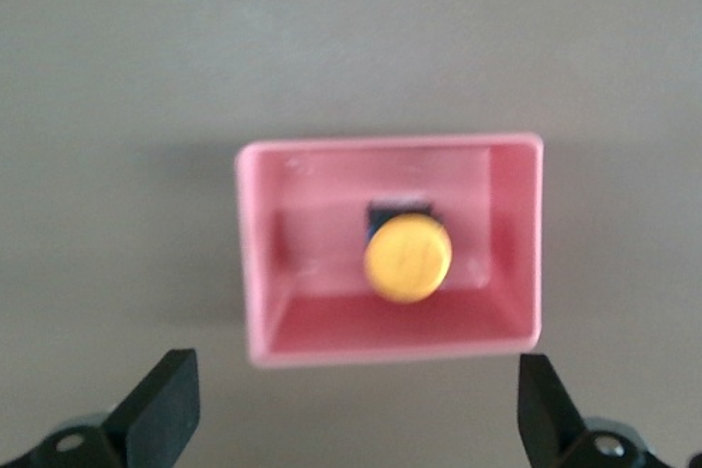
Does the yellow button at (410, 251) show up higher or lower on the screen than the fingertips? higher
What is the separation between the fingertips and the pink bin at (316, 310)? approx. 16.1 centimeters
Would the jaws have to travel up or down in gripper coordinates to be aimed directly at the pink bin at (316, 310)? down
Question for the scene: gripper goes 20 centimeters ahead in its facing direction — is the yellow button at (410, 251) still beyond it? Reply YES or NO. NO
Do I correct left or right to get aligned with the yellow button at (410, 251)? right
